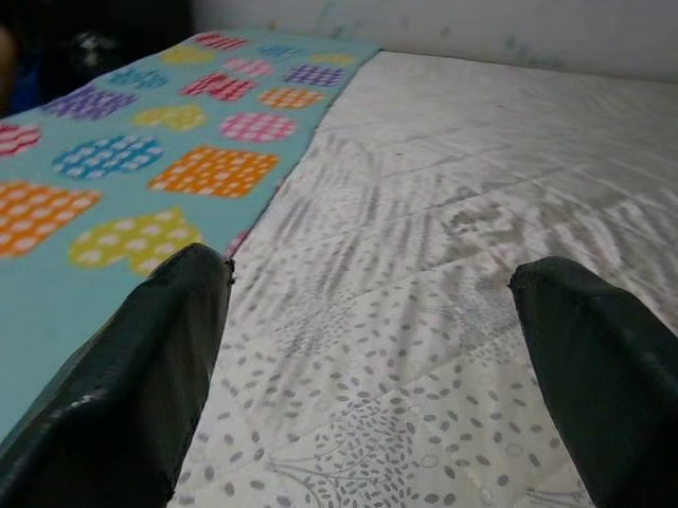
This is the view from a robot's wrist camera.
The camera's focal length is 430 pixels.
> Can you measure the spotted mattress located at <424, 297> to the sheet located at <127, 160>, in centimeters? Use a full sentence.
Going straight from the spotted mattress located at <424, 297> to the sheet located at <127, 160> covers 45.4 cm.
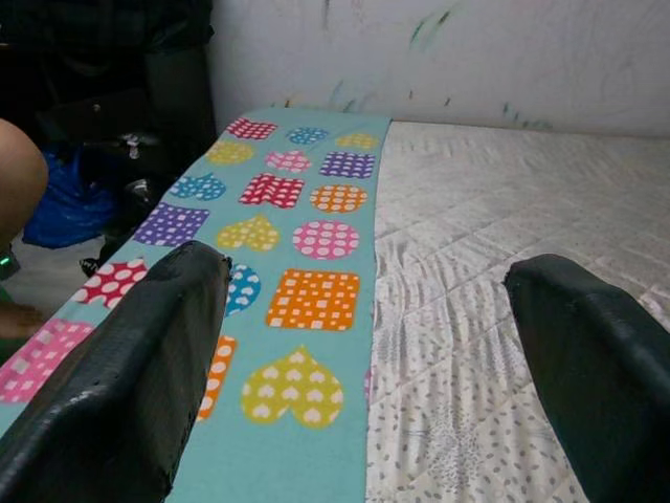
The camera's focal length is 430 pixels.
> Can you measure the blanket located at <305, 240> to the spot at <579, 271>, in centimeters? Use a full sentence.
Going straight from the blanket located at <305, 240> to the spot at <579, 271> covers 74.7 cm.
